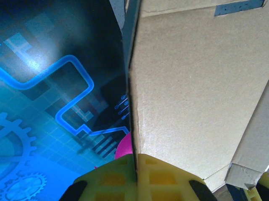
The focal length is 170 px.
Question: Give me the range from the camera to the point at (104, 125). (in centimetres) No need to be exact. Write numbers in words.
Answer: Sixty centimetres.

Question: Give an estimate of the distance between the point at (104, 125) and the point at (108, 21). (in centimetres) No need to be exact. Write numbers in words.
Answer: Thirty-five centimetres.

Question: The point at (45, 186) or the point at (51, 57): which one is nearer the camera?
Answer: The point at (51, 57).

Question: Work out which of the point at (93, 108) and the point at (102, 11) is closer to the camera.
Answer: The point at (102, 11).

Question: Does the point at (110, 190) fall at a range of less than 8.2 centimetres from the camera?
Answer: Yes.

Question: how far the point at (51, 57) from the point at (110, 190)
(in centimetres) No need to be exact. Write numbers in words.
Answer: Thirty-nine centimetres.

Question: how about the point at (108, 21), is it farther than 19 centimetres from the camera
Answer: Yes.

